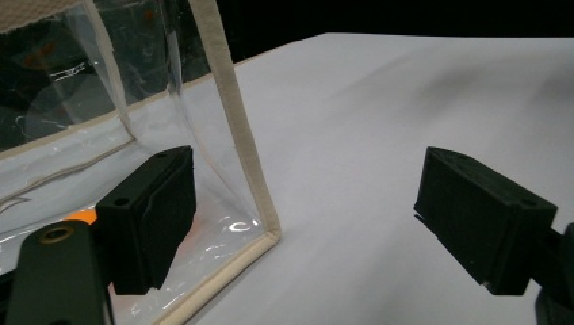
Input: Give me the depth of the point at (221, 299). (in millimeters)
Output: 163mm
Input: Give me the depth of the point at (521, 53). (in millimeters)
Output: 431mm
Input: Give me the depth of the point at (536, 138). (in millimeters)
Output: 252mm
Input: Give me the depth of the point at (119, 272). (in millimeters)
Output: 72mm
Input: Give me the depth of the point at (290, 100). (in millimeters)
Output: 382mm
